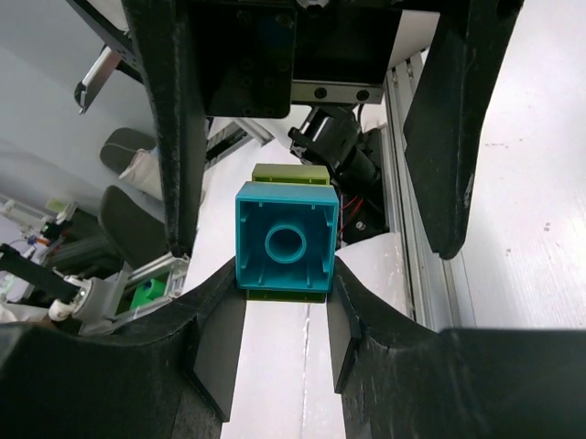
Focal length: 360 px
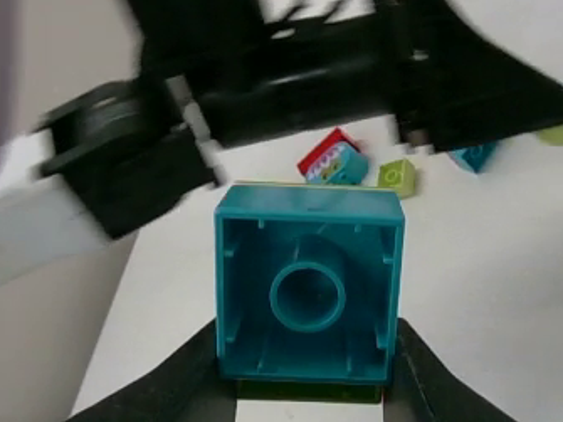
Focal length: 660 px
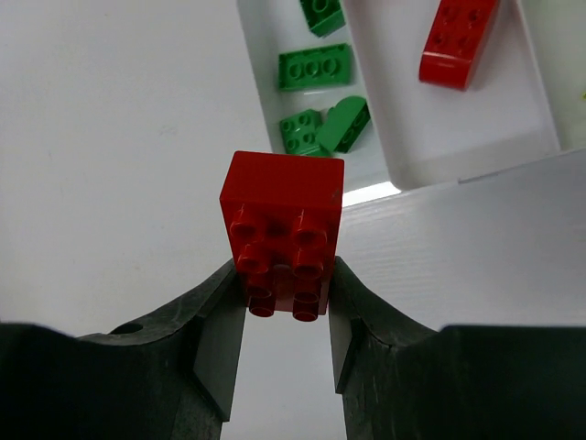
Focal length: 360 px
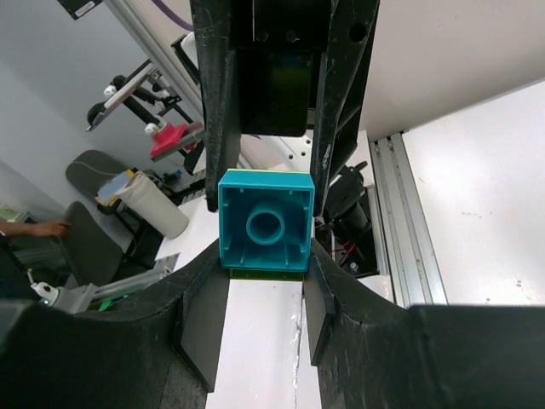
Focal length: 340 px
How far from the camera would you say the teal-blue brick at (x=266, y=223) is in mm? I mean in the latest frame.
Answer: roughly 122 millimeters
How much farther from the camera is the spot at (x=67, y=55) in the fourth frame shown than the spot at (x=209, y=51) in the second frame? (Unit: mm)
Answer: 1856 millimeters
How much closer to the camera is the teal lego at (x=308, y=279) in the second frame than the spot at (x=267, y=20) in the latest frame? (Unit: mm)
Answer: 44 millimeters
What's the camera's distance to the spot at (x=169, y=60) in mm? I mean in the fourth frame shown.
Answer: roughly 674 millimeters
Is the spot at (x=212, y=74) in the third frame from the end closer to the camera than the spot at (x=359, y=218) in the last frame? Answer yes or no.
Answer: yes
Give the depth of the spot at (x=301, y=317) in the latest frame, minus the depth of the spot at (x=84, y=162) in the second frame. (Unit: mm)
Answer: 191 millimeters
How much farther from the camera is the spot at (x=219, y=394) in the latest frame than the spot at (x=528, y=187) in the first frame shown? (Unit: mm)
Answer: 137 millimeters
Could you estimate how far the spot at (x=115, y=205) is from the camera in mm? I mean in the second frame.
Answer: roughly 360 millimeters
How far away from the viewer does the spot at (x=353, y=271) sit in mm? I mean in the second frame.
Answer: roughly 119 millimeters
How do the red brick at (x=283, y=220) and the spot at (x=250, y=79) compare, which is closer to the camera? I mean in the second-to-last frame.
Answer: the red brick at (x=283, y=220)
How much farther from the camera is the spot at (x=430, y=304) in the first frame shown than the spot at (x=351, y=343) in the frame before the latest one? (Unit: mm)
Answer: 318 millimeters
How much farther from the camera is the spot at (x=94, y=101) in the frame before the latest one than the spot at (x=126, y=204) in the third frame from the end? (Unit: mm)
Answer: 106 millimeters
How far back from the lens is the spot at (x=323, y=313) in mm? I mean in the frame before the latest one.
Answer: roughly 139 millimeters
